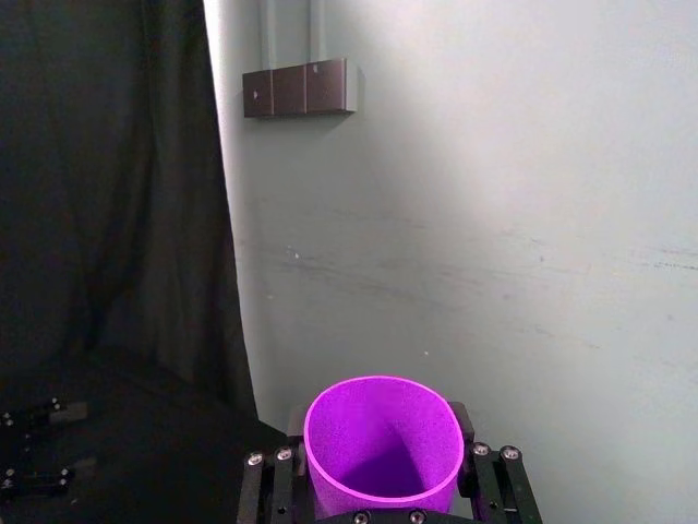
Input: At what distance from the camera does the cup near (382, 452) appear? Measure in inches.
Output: 6.4 inches.
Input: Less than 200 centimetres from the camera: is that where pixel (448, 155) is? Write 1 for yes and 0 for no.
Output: 1
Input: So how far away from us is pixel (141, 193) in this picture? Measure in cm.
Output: 89.5 centimetres.
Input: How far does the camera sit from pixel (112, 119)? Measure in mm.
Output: 834 millimetres.
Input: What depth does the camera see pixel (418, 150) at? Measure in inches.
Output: 28.7 inches.
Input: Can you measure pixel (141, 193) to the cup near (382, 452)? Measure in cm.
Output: 88.4 centimetres.
